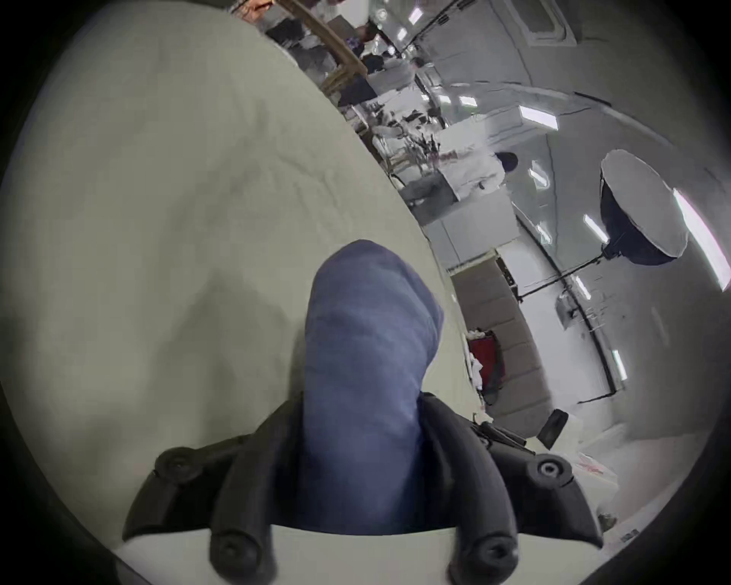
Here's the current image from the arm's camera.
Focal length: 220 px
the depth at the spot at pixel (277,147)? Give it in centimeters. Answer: Roughly 22.3 centimeters.
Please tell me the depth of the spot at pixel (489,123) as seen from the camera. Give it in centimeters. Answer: Roughly 394.6 centimeters.
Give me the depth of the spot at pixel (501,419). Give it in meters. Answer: Roughly 0.792 meters.
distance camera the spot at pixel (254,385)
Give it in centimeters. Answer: Roughly 11.0 centimeters.
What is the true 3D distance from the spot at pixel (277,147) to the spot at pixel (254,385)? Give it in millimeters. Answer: Roughly 270 millimeters.
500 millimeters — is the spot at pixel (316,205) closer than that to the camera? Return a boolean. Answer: True
